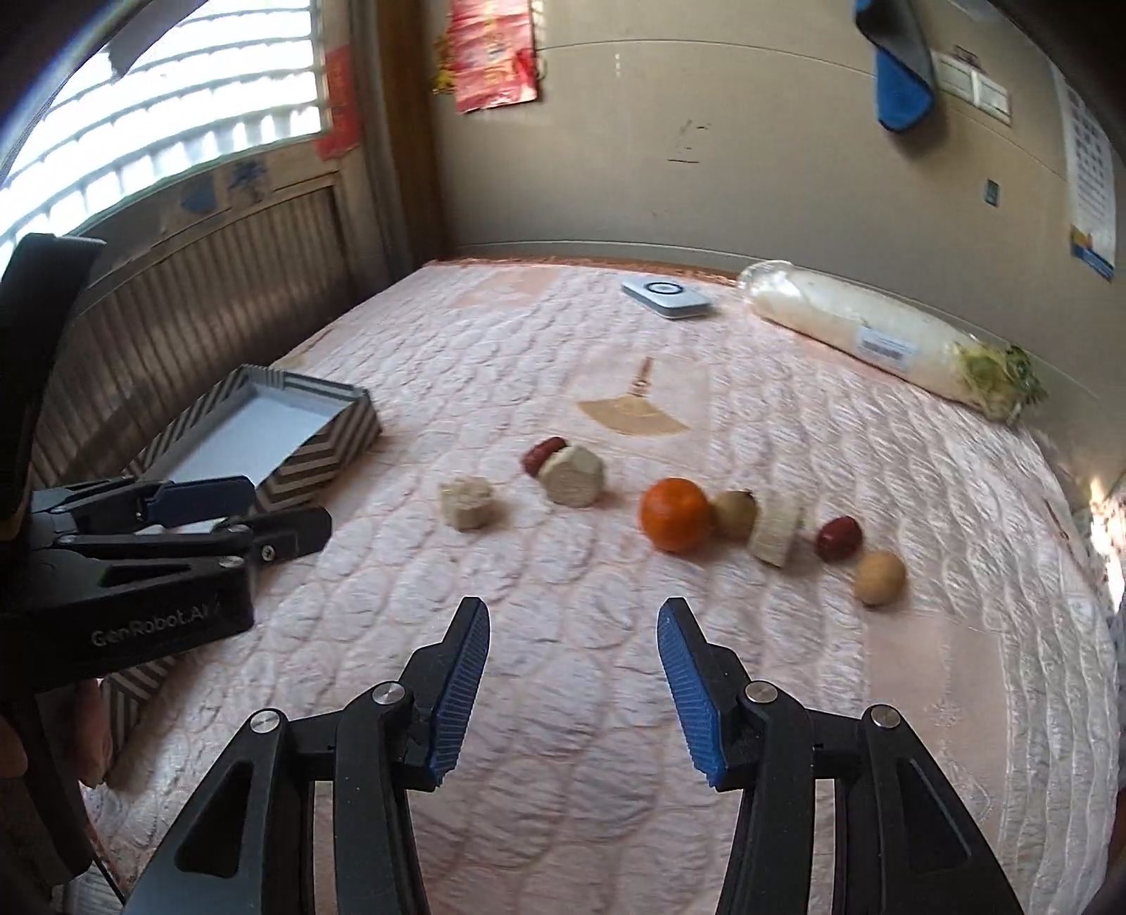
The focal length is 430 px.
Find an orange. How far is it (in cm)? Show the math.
Position in the image: (674, 516)
Opposite edges: (653, 485), (699, 545)
Span in pixels = √((699 − 653)² + (545 − 485)²) = 76 px
True span ≈ 3.4 cm
Distance = focal length × true span / span in pixels = 430 × 3.4 / 76 = 19.2 cm
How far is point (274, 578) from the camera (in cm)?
19.9
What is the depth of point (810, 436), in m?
0.260
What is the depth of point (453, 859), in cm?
11.0
